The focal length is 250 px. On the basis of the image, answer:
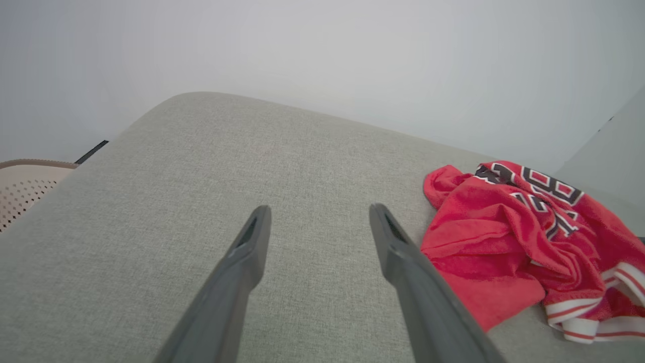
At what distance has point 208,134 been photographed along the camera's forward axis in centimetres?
36.1

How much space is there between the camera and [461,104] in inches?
23.89

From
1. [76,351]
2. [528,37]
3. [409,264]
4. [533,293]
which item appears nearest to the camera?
[409,264]

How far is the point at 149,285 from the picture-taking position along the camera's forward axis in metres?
0.190

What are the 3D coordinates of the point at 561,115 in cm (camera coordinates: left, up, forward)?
(-62.7, 15.1, 61.5)

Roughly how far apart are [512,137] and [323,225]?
2.222 ft

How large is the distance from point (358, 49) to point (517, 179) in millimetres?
409

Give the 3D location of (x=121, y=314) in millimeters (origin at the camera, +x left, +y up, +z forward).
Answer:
(144, -102, 172)

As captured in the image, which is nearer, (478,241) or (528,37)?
(478,241)

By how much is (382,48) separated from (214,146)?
41.4cm

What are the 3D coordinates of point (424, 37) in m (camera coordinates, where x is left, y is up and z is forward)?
(-0.219, 0.288, 0.513)

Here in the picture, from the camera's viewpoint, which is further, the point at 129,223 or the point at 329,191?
the point at 329,191

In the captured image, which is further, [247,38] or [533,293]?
[247,38]

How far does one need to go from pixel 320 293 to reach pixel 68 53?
792 mm

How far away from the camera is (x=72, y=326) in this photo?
0.160 m

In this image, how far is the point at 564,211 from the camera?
25.7 cm

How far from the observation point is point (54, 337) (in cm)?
15.3

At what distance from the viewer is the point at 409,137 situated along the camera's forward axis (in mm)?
468

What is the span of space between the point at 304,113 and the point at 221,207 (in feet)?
0.912

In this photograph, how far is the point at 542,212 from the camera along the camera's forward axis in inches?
9.78

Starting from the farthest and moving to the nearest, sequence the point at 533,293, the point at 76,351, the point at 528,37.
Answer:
1. the point at 528,37
2. the point at 533,293
3. the point at 76,351

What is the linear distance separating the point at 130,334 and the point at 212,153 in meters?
0.213

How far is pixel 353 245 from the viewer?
251 mm
